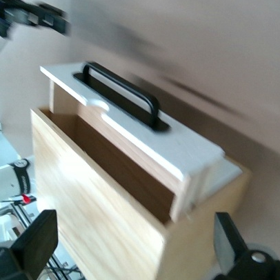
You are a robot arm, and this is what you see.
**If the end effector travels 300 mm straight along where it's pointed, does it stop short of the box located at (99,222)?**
no

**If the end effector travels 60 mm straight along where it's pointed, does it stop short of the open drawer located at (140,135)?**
yes

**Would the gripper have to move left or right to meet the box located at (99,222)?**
left

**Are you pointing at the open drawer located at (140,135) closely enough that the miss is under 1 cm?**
no

